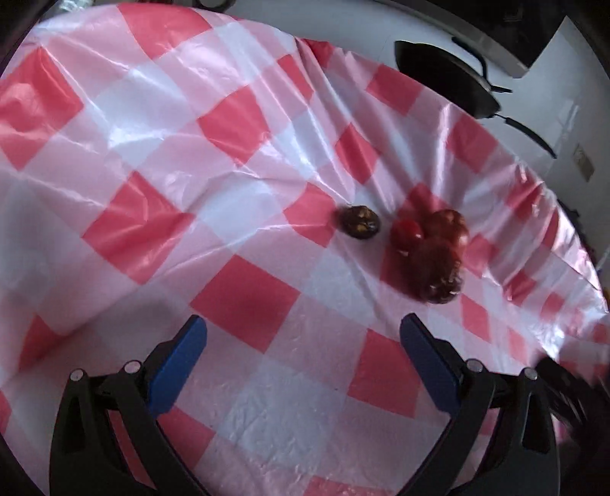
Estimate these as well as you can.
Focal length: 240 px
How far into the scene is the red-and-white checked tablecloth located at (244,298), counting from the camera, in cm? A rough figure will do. 15 centimeters
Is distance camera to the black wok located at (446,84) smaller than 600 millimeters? yes
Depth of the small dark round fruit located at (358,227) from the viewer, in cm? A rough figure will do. 23 centimeters
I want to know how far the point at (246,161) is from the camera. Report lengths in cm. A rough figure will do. 18 centimeters
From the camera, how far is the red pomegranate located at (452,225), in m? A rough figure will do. 0.22 meters
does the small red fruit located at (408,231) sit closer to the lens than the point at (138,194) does no
